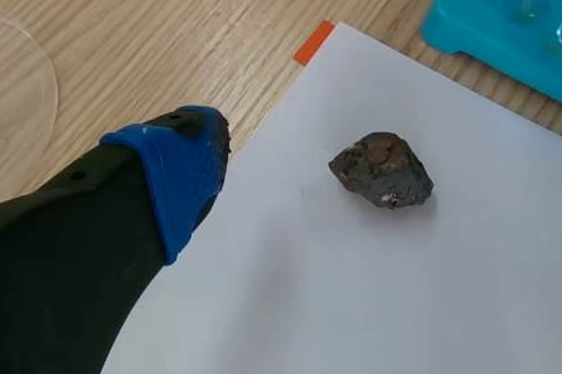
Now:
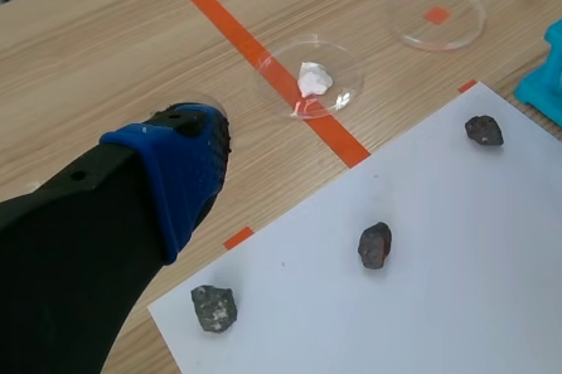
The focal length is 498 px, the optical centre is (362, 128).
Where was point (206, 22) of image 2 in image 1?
out of view
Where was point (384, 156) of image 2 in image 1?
[144, 319]
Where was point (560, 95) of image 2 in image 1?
[533, 19]
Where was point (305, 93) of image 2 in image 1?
out of view
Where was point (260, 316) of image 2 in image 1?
out of view
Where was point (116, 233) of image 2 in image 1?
on the gripper
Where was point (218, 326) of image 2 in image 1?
out of view
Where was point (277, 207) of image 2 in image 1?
out of view
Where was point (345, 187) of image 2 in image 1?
out of view
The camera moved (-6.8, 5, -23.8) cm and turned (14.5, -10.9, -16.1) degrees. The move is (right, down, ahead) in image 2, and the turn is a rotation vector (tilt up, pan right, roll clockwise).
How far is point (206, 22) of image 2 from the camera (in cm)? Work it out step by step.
Same point in image 1: out of view, so can't triangulate
Depth: about 47.1 cm
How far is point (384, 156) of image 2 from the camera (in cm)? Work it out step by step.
Same point in image 1: (144, 319)
Lens distortion: small
With the camera's turn undone = (144, 319) rotated by (-14.5, 10.9, 16.1) degrees = (167, 397)
Shift in y = 397 - 156 = 241 px
Pixels from centre = 397 - 128 = 269 px
Depth = (focal length * move down - pixels from centre * move ahead) / shift = (498 * 5 - 269 * (-23.8)) / 241 = (2490 - (-6402.2)) / 241 = 8892.2 / 241 = 36.9 cm
